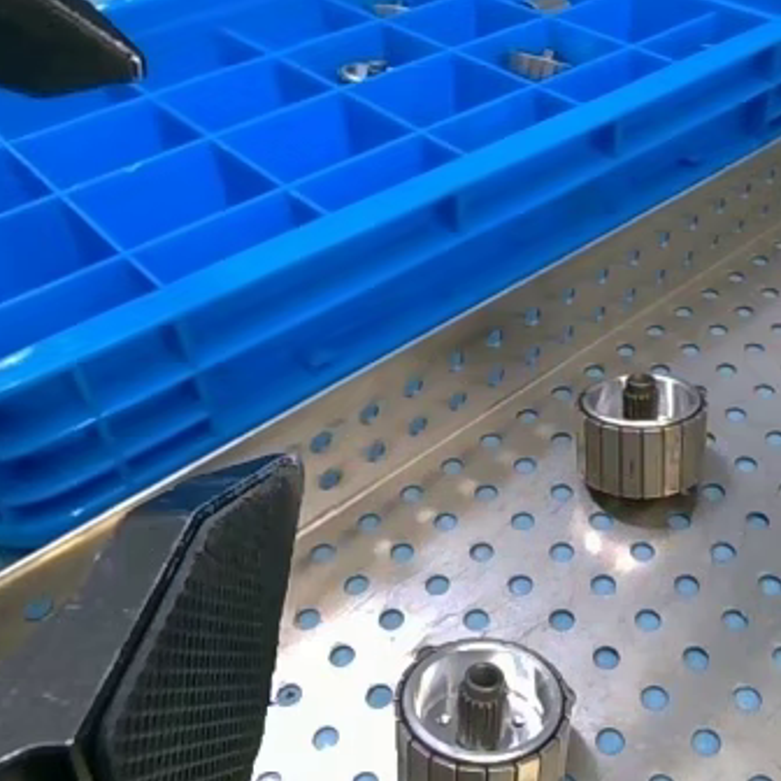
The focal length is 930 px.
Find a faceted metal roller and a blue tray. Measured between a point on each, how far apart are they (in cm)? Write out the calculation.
Faceted metal roller: at (482, 703), depth ~ 17.4 cm
Blue tray: at (131, 270), depth ~ 27.5 cm
Difference in the image plane ~ 14.5 cm
Depth difference = 27.5 - 17.4 = 10.1 cm
Total distance = sqrt(difference in the image plane**2 + depth difference**2) = sqrt(14.5**2 + 10.1**2) = 17.7 cm
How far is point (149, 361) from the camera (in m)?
0.225
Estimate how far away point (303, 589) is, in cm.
23.2
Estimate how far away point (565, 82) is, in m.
0.365
